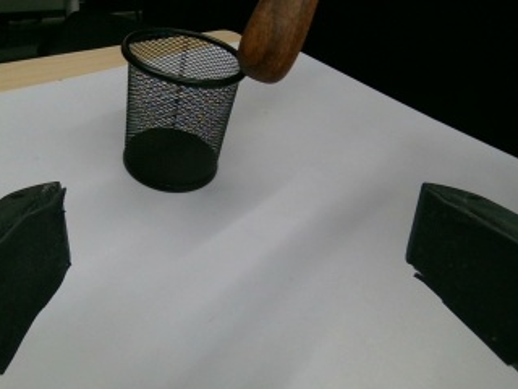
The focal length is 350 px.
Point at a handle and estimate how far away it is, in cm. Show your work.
Location: (275, 31)
Endpoints: (246, 24), (302, 46)
Span in pixels = √((302 − 246)² + (46 − 24)²) = 60 px
Real span ≈ 3.0 cm
Distance = focal length × real span / span in pixels = 350 × 3.0 / 60 = 17.5 cm
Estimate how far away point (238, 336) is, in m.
0.210
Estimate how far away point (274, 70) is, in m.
0.176
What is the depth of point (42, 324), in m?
0.192
